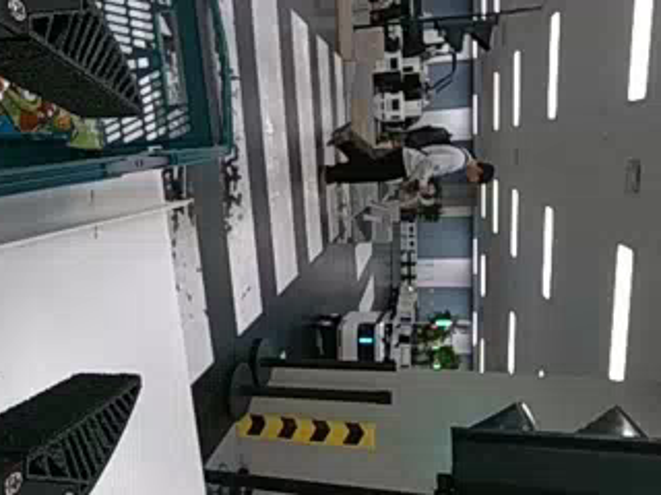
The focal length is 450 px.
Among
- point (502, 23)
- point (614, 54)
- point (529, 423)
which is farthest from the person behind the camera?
point (502, 23)

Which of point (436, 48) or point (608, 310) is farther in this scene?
point (436, 48)

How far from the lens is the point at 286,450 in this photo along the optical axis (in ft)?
8.363

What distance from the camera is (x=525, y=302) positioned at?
24.274 ft

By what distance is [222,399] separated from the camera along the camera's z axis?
7.837 feet

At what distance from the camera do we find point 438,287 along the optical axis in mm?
11588

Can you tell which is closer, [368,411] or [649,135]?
[368,411]

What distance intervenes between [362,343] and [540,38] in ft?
16.633

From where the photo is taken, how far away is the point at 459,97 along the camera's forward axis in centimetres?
1178.2

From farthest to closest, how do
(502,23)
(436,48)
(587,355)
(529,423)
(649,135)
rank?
(436,48), (502,23), (587,355), (649,135), (529,423)

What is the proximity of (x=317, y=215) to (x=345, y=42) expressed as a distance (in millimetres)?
2759

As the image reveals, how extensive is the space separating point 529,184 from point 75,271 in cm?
748.1

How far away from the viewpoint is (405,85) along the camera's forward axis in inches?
354.85

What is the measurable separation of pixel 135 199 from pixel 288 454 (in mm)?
2346

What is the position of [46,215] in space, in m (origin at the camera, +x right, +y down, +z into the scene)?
(-0.284, -0.032, 0.432)

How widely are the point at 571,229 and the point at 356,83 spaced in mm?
3709

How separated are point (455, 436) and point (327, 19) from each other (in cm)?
489.5

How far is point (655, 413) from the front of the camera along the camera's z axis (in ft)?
8.071

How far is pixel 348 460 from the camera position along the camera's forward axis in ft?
8.100

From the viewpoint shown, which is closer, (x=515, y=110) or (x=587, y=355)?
(x=587, y=355)

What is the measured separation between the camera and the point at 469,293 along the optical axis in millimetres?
11403

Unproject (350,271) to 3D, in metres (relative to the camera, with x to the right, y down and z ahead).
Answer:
(0.269, 0.336, 6.378)

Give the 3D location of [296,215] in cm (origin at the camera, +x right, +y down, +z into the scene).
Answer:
(-29.5, -27.4, 382.6)
